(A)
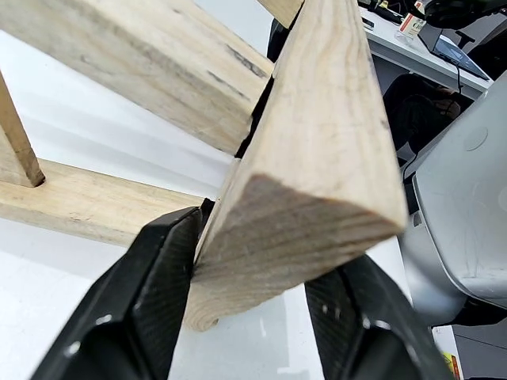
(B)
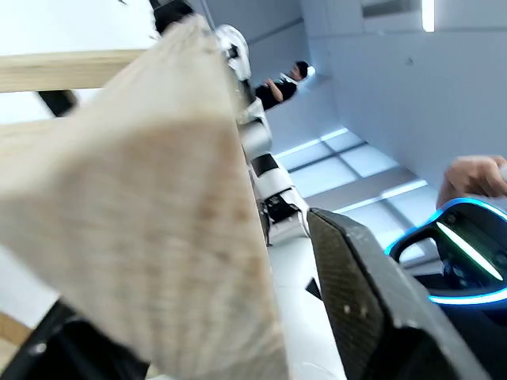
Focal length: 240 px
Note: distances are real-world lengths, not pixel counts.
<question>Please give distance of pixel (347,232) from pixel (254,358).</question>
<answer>approx. 43 mm</answer>
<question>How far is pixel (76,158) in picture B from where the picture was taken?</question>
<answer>approx. 41 mm</answer>
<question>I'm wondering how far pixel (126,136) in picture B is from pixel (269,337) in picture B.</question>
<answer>approx. 60 mm</answer>
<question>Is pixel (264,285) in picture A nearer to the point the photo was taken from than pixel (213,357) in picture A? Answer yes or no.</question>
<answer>yes</answer>
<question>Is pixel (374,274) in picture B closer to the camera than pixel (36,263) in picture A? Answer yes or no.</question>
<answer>yes</answer>
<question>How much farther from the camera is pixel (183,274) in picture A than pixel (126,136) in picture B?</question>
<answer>29 mm</answer>
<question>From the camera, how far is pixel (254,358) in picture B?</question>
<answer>approx. 66 mm</answer>
